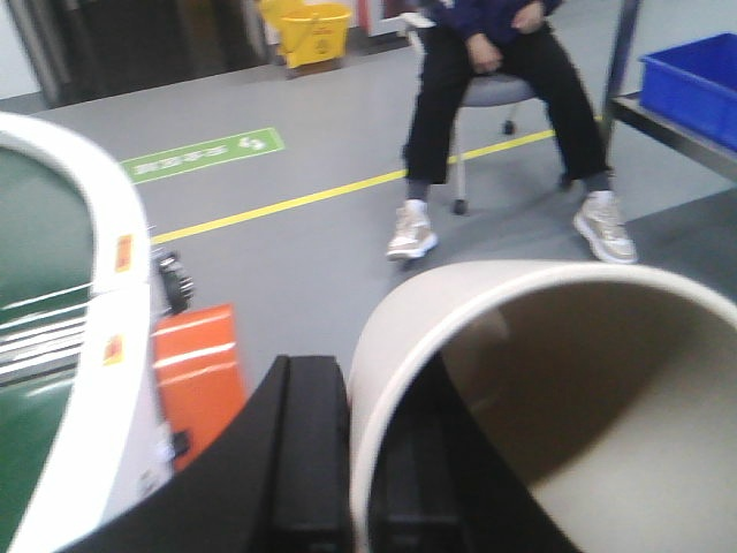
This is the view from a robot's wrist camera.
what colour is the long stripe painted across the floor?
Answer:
the stripe on the floor is yellow.
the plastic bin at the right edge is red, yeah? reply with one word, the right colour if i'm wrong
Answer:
blue
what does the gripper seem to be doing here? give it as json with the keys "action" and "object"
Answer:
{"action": "holding", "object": "cup"}
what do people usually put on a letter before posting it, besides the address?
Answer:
a stamp
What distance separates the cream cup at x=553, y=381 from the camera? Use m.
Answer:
0.155 metres
